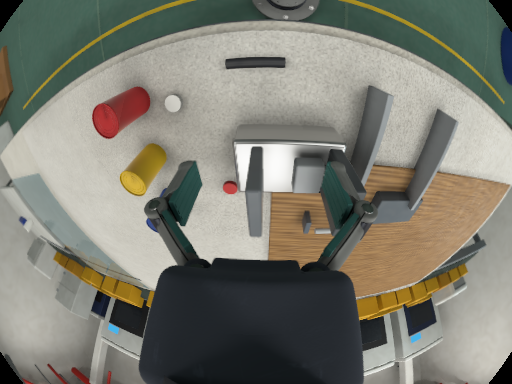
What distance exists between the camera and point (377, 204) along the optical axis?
1.348ft

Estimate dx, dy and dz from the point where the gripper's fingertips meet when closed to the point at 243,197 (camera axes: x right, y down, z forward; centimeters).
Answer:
(-3.7, 2.9, 33.8)

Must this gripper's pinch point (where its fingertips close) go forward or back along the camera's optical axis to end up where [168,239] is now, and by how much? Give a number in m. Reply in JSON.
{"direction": "back", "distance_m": 0.049}

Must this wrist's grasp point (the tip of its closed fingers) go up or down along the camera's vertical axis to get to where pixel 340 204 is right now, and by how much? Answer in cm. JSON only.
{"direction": "down", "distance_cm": 2.2}

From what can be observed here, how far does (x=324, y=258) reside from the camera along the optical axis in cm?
7.7

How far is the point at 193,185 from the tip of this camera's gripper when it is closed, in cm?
5.1

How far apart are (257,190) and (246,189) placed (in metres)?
0.013

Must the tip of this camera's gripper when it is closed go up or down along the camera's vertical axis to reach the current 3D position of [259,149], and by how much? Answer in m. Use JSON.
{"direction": "up", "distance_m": 0.052}

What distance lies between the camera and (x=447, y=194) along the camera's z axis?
0.403m

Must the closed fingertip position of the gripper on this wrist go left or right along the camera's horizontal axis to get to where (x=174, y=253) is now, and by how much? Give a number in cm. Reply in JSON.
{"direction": "left", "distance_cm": 4.5}

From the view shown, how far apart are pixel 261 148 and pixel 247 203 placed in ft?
0.339

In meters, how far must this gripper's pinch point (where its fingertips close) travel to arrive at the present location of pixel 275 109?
0.227

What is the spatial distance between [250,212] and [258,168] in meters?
0.060

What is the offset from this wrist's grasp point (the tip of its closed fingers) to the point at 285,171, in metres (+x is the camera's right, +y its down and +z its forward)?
(0.049, -0.022, 0.188)

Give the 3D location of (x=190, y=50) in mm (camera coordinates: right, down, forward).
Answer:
(-114, -246, 235)

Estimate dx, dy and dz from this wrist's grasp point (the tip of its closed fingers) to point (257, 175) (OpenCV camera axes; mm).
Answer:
(-2, -6, 96)

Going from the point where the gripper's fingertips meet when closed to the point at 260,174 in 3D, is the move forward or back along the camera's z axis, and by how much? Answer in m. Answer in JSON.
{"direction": "forward", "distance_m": 0.098}

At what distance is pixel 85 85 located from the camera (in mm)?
244

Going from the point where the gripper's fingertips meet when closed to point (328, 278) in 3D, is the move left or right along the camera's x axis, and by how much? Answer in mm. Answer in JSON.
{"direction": "right", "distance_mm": 19}

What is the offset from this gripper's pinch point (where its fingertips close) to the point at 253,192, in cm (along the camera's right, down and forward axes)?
(-0.7, 1.5, 7.7)
